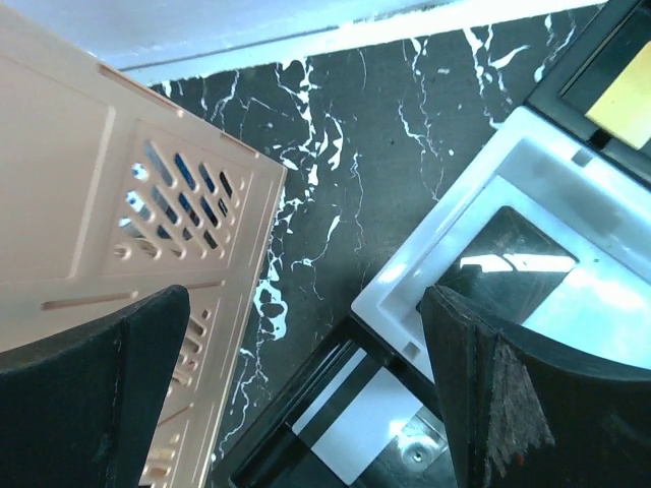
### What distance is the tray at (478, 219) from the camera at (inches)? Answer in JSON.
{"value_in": 9.9}

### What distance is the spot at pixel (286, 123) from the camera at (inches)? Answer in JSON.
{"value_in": 11.3}

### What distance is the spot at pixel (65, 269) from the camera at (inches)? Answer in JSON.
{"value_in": 5.4}

